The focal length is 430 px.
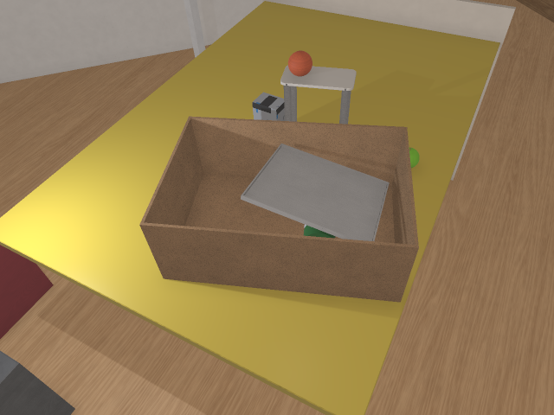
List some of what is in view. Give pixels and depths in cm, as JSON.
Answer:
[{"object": "ball", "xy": [299, 63], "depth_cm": 114.0}, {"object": "tray", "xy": [319, 194], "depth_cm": 107.0}]

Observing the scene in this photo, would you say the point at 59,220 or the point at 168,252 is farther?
the point at 59,220

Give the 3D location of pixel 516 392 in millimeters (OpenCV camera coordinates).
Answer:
(930, 718, 1672)

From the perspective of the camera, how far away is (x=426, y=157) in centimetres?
138.0

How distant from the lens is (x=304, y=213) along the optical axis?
99.6 cm

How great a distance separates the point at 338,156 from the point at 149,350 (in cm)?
122.1

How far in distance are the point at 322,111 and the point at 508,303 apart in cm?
122.1

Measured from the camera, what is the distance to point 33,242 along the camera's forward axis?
1.216m

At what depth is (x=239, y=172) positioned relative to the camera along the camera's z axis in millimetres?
1343

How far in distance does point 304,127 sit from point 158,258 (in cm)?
51.6

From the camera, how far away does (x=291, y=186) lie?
1.070m

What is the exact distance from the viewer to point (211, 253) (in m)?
0.997

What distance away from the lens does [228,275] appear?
105.8cm

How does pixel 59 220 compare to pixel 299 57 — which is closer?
pixel 299 57

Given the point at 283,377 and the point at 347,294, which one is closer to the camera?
the point at 283,377

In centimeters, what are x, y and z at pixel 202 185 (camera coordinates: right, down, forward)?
(-23.3, -6.9, 133.6)

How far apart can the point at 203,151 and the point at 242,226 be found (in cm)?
26.9

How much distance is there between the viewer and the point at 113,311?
78.15 inches
